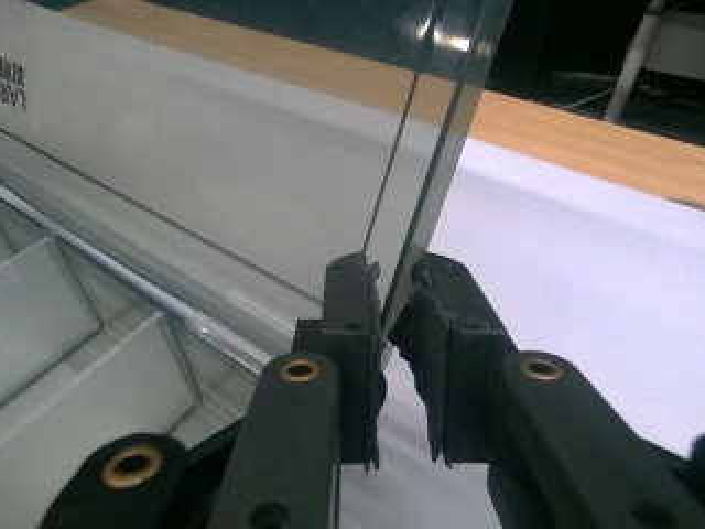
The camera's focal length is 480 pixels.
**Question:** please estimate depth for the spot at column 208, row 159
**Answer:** 132 mm.

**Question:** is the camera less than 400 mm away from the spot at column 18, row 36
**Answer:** Yep.

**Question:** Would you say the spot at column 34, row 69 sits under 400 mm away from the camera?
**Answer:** Yep.

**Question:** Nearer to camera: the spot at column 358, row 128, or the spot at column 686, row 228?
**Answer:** The spot at column 358, row 128.

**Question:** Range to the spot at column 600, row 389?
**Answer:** 147 mm.

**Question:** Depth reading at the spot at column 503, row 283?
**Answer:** 178 mm.

